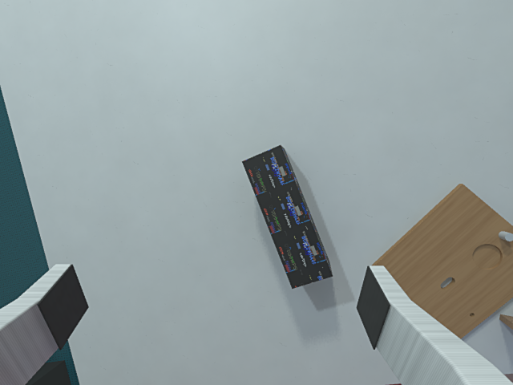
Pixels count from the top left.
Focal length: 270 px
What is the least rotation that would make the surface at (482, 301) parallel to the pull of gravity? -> 90 degrees
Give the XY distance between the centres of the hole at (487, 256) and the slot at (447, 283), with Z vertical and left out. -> 6 cm
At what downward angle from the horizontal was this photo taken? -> 78 degrees
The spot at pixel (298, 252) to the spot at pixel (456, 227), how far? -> 21 cm
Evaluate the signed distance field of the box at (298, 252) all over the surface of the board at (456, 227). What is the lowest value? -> 6 cm
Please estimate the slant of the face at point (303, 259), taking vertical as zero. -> 90 degrees
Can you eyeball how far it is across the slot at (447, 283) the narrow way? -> 1 cm
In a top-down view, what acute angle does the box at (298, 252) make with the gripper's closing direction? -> 67 degrees
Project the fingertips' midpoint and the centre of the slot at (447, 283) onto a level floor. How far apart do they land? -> 24 cm
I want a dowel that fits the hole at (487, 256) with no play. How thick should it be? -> 3 cm
